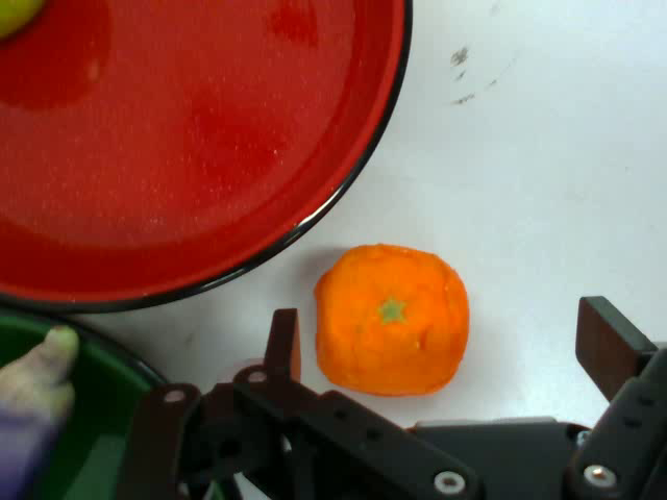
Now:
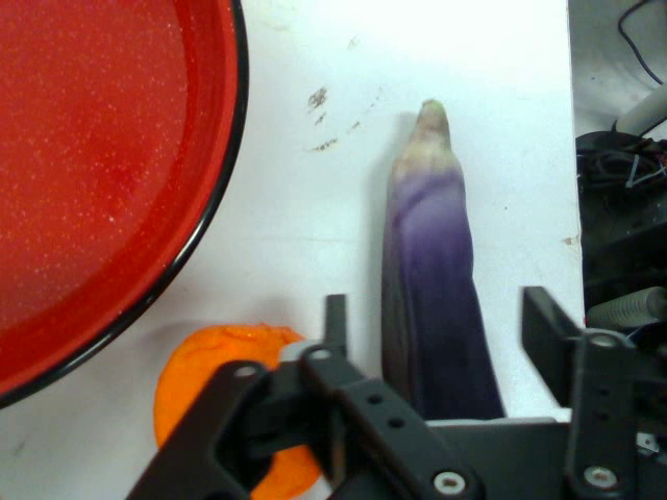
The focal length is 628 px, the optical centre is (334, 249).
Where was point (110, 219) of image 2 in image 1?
[274, 151]
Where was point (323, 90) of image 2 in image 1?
[465, 49]
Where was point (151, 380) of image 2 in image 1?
[301, 293]
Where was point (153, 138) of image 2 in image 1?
[314, 82]
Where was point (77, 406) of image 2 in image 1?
[239, 309]
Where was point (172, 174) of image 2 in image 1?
[329, 115]
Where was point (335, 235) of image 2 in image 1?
[467, 181]
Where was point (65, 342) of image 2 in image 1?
[246, 246]
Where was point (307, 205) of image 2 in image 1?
[444, 152]
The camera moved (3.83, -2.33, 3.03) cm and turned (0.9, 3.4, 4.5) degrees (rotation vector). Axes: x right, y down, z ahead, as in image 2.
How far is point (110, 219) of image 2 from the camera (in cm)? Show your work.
Same point in image 1: (274, 151)
Lens distortion: small
Corrected for the turn = (274, 151) rotated by (-0.9, -3.4, -4.5) degrees = (229, 167)
Shift in x = 229 - 110 = 119 px
Pixels from centre = 229 - 334 = -105 px
Depth = (focal length × move right - pixels from centre × move ahead) / shift = (628 × 3.83 - (-105) × 3.03) / 119 = (2405.24 - (-318.15)) / 119 = 2723.39 / 119 = 22.9 cm
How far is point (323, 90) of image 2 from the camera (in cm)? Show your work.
Same point in image 1: (465, 49)
Lens distortion: small
Corrected for the turn = (465, 49) rotated by (-0.9, -3.4, -4.5) degrees = (411, 54)
Shift in x = 411 - 323 = 88 px
Pixels from centre = 411 - 334 = 77 px
Depth = (focal length × move right - pixels from centre × move ahead) / shift = (628 × 3.83 - 77 × 3.03) / 88 = (2405.24 - 233.31) / 88 = 2171.93 / 88 = 24.7 cm
